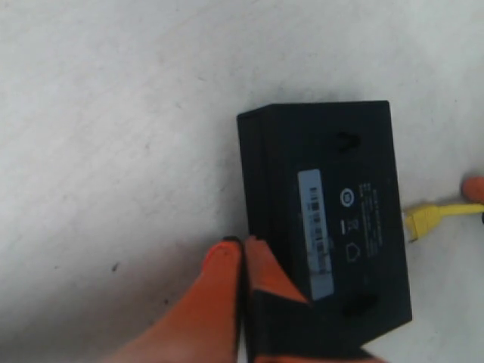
The white label @ (315, 231) — real length? roughly 1.6 inches
